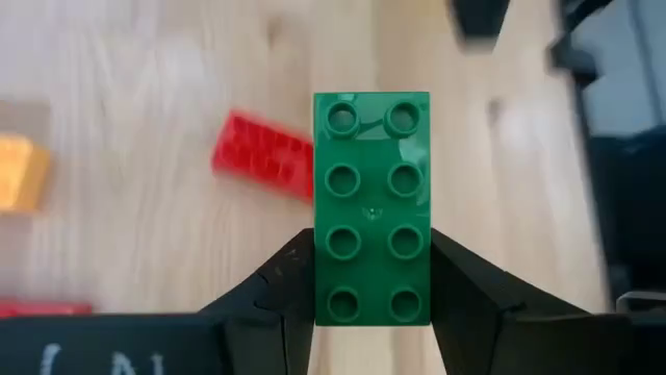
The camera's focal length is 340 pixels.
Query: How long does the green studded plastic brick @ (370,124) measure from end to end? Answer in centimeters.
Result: around 6 cm
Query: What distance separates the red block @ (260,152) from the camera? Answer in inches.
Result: 7 in or so.
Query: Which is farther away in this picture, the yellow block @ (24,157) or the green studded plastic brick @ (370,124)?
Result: I think the yellow block.
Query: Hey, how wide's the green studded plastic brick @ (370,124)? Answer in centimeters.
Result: 3 cm or so.
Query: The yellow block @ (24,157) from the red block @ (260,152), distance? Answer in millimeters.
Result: Close to 101 mm.
